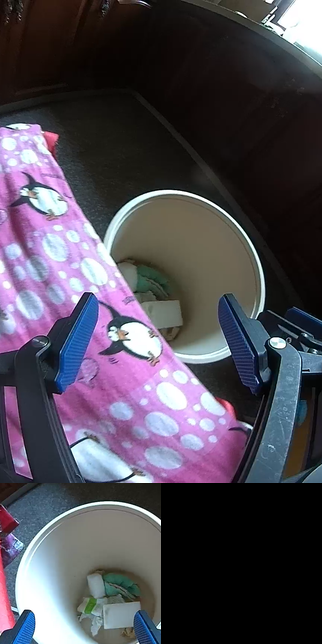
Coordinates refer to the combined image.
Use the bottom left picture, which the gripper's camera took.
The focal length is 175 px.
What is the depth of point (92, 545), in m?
0.392
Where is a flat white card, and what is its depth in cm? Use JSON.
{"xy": [121, 614], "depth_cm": 39.1}
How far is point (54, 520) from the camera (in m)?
0.318
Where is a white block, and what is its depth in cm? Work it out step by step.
Position in the image: (95, 584)
Endpoints: (93, 573), (99, 598)
Size in pixels = sqrt((99 - 93)^2 + (598 - 573)^2) = 26 px
Actual size ≈ 7.1 cm
Distance = focal length * actual size / size in pixels = 175 * 7.1 / 26 = 47.8 cm
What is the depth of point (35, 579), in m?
0.323
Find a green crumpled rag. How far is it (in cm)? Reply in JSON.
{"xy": [119, 584], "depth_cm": 45.9}
